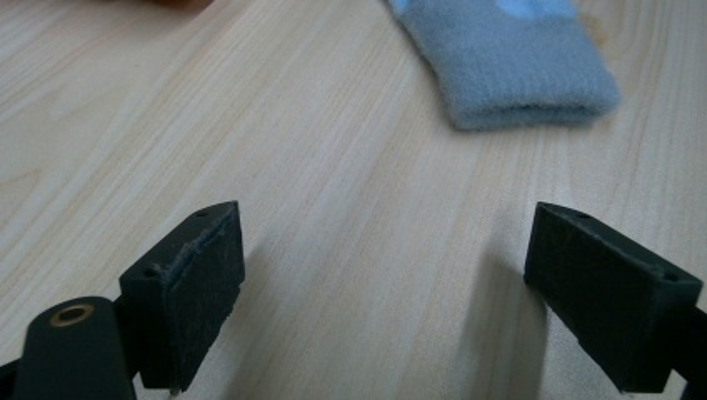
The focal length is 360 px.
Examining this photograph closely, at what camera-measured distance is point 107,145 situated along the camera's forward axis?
0.125 metres

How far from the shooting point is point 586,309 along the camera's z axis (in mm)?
70

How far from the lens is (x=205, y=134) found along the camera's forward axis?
127mm

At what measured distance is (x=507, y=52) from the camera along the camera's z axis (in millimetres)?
126

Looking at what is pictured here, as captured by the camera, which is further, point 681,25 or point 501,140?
point 681,25

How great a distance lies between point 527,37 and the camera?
0.431ft

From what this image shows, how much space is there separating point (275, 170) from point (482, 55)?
8.2 centimetres

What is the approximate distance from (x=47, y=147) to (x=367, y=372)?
0.130 m

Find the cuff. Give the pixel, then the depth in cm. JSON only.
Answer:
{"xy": [526, 75], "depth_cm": 11.9}

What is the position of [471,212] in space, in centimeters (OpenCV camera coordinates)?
(3.7, 0.4, 11.3)

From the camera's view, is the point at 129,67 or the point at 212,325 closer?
the point at 212,325

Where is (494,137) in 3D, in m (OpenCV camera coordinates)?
(0.049, -0.022, 0.127)

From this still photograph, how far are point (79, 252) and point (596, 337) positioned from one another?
0.438 feet

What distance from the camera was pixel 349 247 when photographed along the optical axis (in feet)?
0.353

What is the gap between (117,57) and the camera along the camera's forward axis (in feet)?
0.475

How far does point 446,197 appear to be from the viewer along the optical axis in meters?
0.116

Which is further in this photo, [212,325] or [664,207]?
[664,207]

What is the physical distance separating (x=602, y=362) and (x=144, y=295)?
8.3 cm
